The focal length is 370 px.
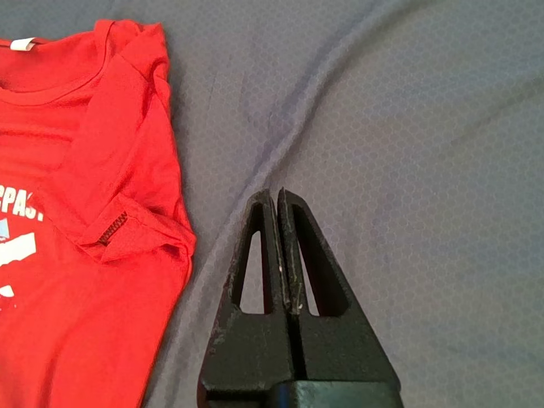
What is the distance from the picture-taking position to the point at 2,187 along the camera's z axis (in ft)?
1.16

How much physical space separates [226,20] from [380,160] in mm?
199

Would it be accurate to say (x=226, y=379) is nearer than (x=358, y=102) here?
Yes

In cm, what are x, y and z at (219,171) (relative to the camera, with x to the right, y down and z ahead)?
(-4.8, -2.9, 32.7)

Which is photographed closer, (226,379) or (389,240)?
(226,379)

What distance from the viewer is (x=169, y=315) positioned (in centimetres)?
30.5

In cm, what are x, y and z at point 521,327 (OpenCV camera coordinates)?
(17.9, 8.9, 27.5)

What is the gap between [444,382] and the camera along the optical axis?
0.27 metres

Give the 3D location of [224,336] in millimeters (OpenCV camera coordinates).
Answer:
(-10, 29, 78)

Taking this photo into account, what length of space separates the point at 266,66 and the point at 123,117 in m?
0.14

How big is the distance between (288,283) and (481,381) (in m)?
0.25

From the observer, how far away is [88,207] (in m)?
0.33

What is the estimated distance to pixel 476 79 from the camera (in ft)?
1.01

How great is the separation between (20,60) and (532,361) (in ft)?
1.74

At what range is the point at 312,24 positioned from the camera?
334 millimetres

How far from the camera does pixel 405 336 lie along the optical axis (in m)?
0.28

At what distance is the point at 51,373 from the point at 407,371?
1.006 ft

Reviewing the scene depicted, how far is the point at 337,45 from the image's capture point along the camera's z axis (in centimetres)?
32.1

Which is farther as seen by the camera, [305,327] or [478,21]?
[478,21]

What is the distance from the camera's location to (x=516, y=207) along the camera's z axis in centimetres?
29.0
